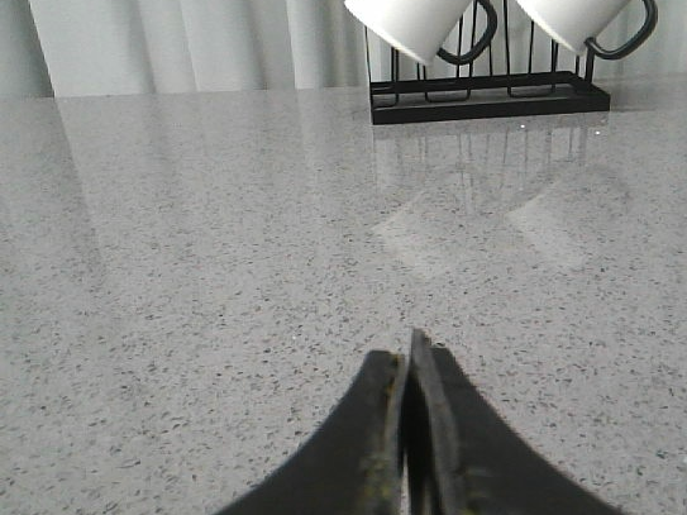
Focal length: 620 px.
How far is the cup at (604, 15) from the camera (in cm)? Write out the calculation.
Actual size ≈ 10.7 cm
Edges: (528, 15), (657, 15)
Size in pixels = 657 - 528 = 129 px
Depth = focal length · actual size / size in pixels = 620 · 10.7 / 129 = 51.4 cm
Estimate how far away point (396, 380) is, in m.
0.104
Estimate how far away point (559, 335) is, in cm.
26.0
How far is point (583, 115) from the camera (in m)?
0.577
